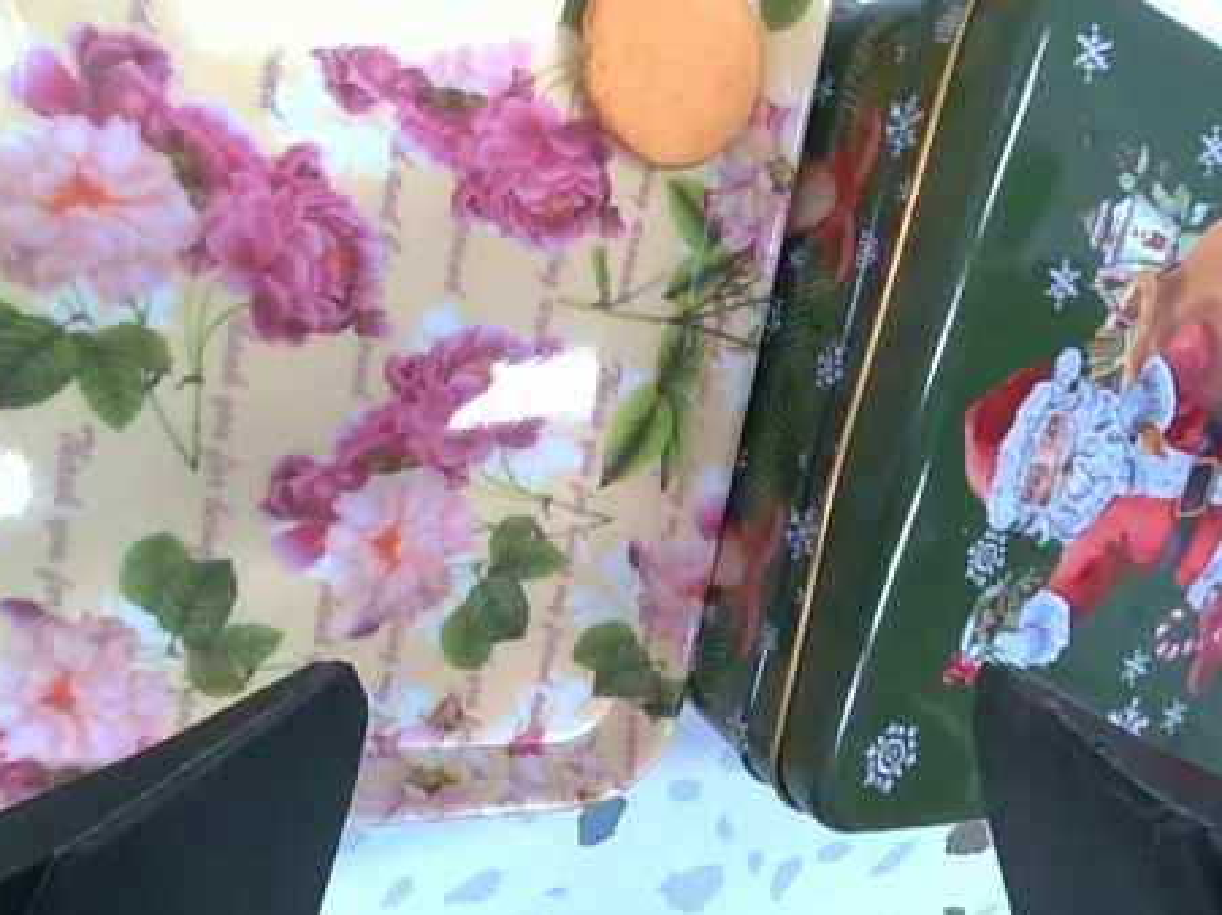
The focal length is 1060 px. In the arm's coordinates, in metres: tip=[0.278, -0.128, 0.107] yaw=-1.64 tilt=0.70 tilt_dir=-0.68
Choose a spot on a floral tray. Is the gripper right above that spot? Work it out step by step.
Floral tray: at (280, 337)
Spot straight below the gripper: (489, 507)
Gap right in the picture ~ -0.039 m
Gap up in the picture ~ 0.038 m
Picture right, in the arm's axes = (cos(yaw), sin(yaw)) = (cos(-1.64), sin(-1.64)) = (-0.069, -0.998)
Picture up, in the arm's axes = (-sin(yaw), cos(yaw)) = (0.998, -0.069)
Move = gap right * picture right + gap up * picture up = -0.039 * (-0.069, -0.998) + 0.038 * (0.998, -0.069) = (0.041, 0.036) m
New position = tip + move = (0.278, -0.128) + (0.041, 0.036) = (0.319, -0.092) m
Length of the move = sqrt(0.041**2 + 0.036**2) = 0.055 m
Lined up (within 0.02 m)? 0.055 >= 0.02, so no
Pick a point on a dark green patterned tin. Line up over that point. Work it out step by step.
Dark green patterned tin: at (1098, 309)
Spot straight below the gripper: (489, 507)
Gap right in the picture ~ 0.105 m
Gap up in the picture ~ 0.044 m
Picture right, in the arm's axes = (cos(yaw), sin(yaw)) = (cos(-1.64), sin(-1.64)) = (-0.069, -0.998)
Picture up, in the arm's axes = (-sin(yaw), cos(yaw)) = (0.998, -0.069)
Move = gap right * picture right + gap up * picture up = 0.105 * (-0.069, -0.998) + 0.044 * (0.998, -0.069) = (0.037, -0.108) m
New position = tip + move = (0.278, -0.128) + (0.037, -0.108) = (0.315, -0.236) m
Length of the move = sqrt(0.037**2 + (-0.108)**2) = 0.114 m
Already lined up (within 0.02 m)? 0.114 >= 0.02, so no
